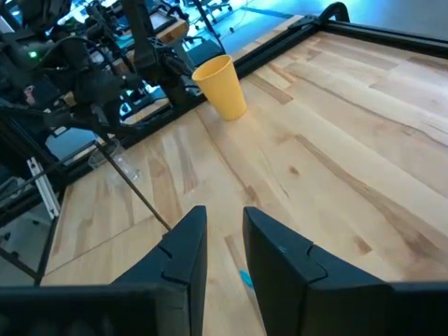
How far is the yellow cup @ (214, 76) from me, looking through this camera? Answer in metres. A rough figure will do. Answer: Approximately 0.54 metres.
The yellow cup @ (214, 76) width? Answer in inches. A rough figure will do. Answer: Just about 3 inches.
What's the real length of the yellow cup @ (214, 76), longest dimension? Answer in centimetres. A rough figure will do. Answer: Estimated 12 centimetres.
